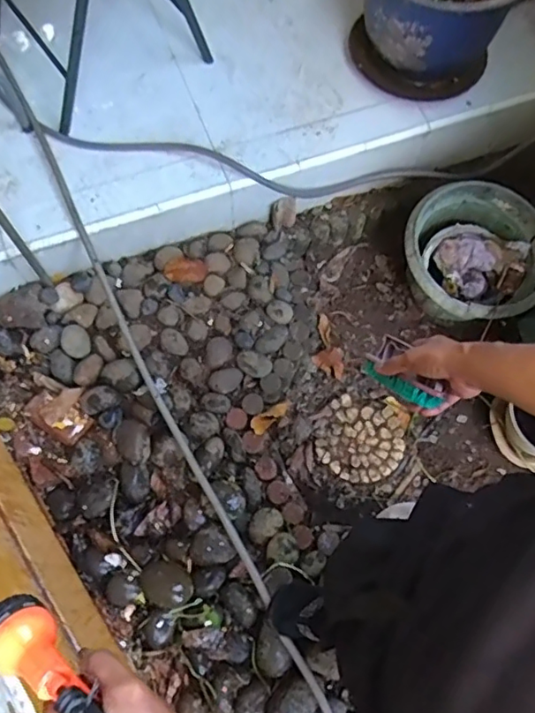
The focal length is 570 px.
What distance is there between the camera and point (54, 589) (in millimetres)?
1070

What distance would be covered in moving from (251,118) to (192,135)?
0.565ft

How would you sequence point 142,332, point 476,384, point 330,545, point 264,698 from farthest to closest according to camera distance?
point 142,332 → point 330,545 → point 264,698 → point 476,384

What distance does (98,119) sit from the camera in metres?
1.499

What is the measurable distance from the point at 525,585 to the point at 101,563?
3.943ft

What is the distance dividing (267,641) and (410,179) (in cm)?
126.5

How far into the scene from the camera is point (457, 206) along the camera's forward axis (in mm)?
1488

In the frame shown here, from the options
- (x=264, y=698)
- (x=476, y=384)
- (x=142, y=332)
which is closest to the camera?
(x=476, y=384)

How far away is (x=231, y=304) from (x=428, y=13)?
843mm

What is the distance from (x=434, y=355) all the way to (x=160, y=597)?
2.980ft

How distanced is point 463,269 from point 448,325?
180 millimetres

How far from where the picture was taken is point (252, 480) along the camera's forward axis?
54.60 inches

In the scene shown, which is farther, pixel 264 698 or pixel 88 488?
pixel 88 488

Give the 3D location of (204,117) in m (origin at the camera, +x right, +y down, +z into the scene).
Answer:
(-0.173, -0.654, 1.553)

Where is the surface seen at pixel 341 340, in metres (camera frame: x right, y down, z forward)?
(0.216, -0.048, 1.664)

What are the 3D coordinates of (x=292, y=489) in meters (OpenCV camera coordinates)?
(0.064, 0.340, 1.451)

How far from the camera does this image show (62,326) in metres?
1.465

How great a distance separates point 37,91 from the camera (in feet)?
5.077

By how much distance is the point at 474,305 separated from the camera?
1354 mm

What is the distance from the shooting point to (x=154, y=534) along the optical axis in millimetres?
1353

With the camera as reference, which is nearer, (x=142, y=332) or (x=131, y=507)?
(x=131, y=507)

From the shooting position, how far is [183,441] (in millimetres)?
1384
